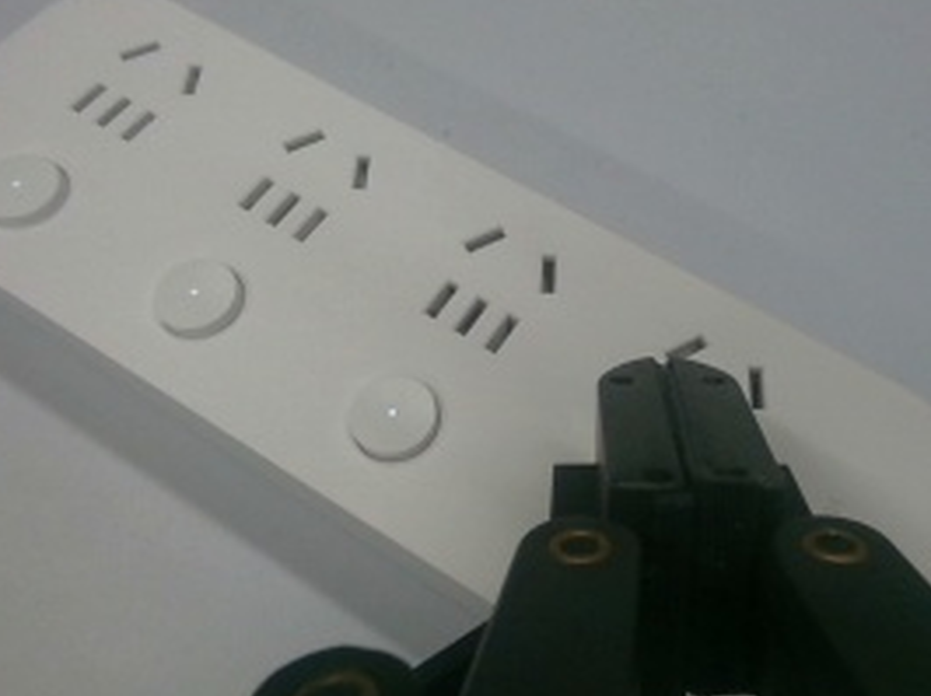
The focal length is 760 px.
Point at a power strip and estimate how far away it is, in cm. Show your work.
Position in the image: (348, 292)
Opposite edges: (329, 511), (504, 180)
Apparent span = sqrt((504 - 329)**2 + (511 - 180)**2) = 374 px
Physical span ~ 6.7 cm
Distance from the camera = focal length * physical span / apparent span = 760 * 6.7 / 374 = 13.6 cm
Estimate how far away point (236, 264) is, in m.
0.134
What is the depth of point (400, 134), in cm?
14.6
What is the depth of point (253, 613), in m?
0.142
